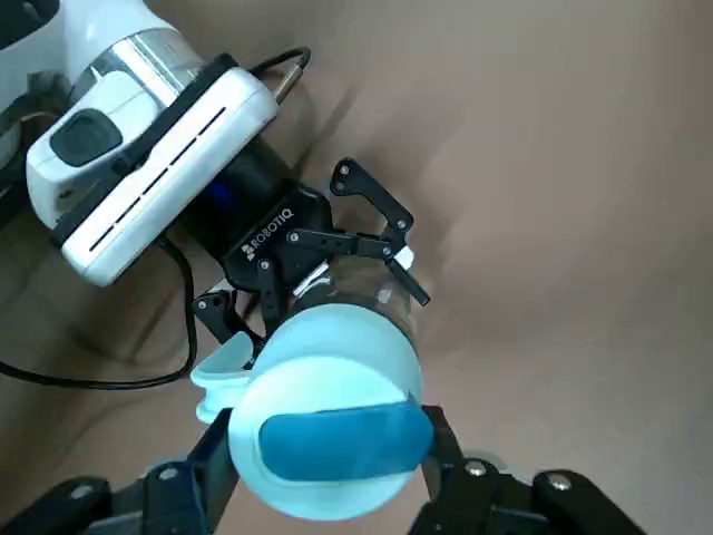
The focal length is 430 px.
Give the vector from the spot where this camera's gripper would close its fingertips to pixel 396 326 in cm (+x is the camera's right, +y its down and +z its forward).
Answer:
(2.4, -3.2, 2.0)

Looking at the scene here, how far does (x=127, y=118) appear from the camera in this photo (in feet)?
0.704

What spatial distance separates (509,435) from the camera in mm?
327

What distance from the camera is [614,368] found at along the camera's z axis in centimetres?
31.6

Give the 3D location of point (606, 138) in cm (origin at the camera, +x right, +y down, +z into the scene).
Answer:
(17.4, -9.2, 30.0)

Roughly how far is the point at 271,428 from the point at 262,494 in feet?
0.078

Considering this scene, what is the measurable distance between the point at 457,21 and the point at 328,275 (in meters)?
0.201

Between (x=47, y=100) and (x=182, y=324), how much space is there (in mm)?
174

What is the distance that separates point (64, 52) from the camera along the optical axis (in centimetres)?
21.5

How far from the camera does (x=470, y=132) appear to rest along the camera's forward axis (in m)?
0.306

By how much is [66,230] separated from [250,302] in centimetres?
15.5

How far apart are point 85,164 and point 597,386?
0.355 m

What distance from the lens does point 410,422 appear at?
12.5 cm

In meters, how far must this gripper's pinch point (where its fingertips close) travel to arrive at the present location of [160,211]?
0.115

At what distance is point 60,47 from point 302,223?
15.0cm

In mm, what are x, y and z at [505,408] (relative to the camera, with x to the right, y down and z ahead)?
(111, 105, 325)

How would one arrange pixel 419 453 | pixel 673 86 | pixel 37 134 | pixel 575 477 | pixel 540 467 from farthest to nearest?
1. pixel 540 467
2. pixel 673 86
3. pixel 37 134
4. pixel 419 453
5. pixel 575 477

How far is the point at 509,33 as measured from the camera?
0.978 feet

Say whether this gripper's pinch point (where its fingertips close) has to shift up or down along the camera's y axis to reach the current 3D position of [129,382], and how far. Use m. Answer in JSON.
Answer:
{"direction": "down", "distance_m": 0.037}

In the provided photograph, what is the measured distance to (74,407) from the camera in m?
0.351

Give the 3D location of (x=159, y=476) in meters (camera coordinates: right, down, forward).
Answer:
(-0.047, 0.049, 0.101)

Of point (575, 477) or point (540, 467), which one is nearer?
point (575, 477)

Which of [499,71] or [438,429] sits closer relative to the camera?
[438,429]

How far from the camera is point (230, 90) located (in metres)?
0.176

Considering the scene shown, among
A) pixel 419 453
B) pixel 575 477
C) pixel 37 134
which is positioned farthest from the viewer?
pixel 37 134

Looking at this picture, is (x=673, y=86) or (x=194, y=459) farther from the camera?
(x=673, y=86)

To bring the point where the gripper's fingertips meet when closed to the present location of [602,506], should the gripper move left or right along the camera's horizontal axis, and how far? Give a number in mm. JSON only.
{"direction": "right", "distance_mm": 61}
